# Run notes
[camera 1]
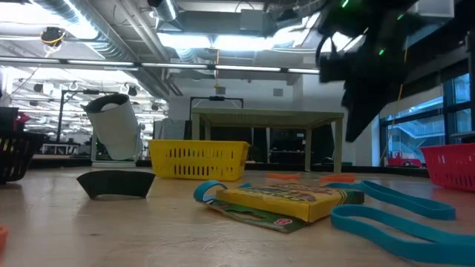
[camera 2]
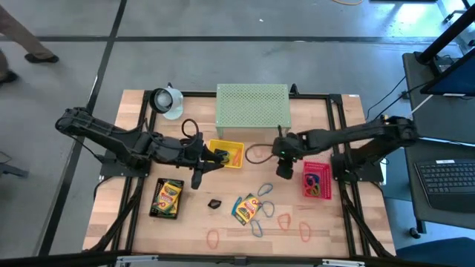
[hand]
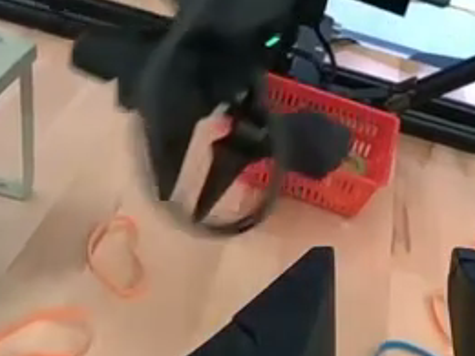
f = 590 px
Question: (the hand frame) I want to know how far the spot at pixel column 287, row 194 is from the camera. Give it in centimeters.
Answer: From the lens, the spot at pixel column 287, row 194 is about 54.4 centimetres away.

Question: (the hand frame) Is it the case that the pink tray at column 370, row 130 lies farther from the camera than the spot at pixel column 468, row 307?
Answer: Yes

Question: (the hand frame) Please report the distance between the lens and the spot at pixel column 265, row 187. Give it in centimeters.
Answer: Seen from the camera, the spot at pixel column 265, row 187 lies at a depth of 54.1 centimetres.

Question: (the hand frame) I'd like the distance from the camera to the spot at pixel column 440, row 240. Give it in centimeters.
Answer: The estimated depth of the spot at pixel column 440, row 240 from the camera is 53.4 centimetres.

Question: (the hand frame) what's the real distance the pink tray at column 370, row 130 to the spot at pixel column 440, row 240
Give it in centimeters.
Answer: Measured point to point, the pink tray at column 370, row 130 and the spot at pixel column 440, row 240 are 12.9 centimetres apart.

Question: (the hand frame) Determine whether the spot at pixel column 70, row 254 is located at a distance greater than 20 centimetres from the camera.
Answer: Yes

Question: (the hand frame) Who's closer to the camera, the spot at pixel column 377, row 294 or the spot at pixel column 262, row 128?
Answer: The nearer to the camera, of the spot at pixel column 377, row 294 and the spot at pixel column 262, row 128, is the spot at pixel column 262, row 128.

